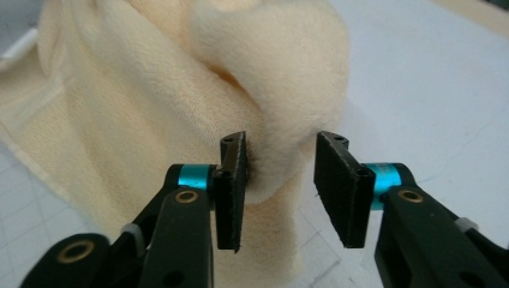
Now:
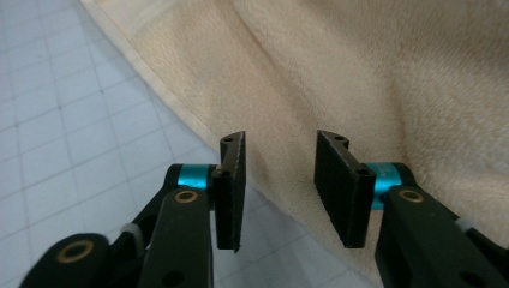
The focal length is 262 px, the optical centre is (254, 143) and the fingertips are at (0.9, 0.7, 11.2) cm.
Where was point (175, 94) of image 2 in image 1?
[48, 171]
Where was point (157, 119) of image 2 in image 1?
[33, 192]
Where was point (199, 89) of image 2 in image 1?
[63, 166]
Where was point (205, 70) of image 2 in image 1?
[69, 152]
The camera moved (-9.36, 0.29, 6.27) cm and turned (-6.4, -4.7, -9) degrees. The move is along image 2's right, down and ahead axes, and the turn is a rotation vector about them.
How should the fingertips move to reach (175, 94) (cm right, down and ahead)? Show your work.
Match in image 1: (48, 171)
Lens distortion: small
With the camera's turn undone = (48, 171) rotated by (6.4, 4.7, 9) degrees = (81, 112)
Shift in x = 81 − 175 = -94 px
Pixels from centre = 81 − 254 = -173 px
Depth = (focal length × move right − pixels from centre × move ahead) / shift = (262 × (-9.36) − (-173) × 6.27) / (-94) = (-2452.32 − (-1084.71)) / (-94) = -1367.61 / (-94) = 14.5 cm
Right of the camera = (x − centre x) × depth / focal length = (175 − 254) × 14.5 / 262 = -4.4 cm
Down from the camera = (y − centre y) × depth / focal length = (94 − 143) × 14.5 / 262 = -2.7 cm
Offset = (right, down, depth) − fingertips = (-4.4, -2.7, 14.5) − (0.9, 0.7, 11.2) = (-5.3, -3.4, 3.3) cm
Is that point where the fingertips would close? no
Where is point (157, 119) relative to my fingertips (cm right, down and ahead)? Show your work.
Match in image 1: (33, 192)
Lens distortion: small
With the camera's turn undone = (33, 192) rotated by (6.4, 4.7, 9) degrees = (66, 129)
Shift in x = 66 − 157 = -91 px
Pixels from centre = 66 − 254 = -188 px
Depth = (focal length × move right − pixels from centre × move ahead) / shift = (262 × (-9.36) − (-188) × 6.27) / (-91) = (-2452.32 − (-1178.76)) / (-91) = -1273.56 / (-91) = 14.0 cm
Right of the camera = (x − centre x) × depth / focal length = (157 − 254) × 14.0 / 262 = -5.2 cm
Down from the camera = (y − centre y) × depth / focal length = (119 − 143) × 14.0 / 262 = -1.3 cm
Offset = (right, down, depth) − fingertips = (-5.2, -1.3, 14.0) − (0.9, 0.7, 11.2) = (-6.1, -2.0, 2.8) cm
Is that point where the fingertips would close? no
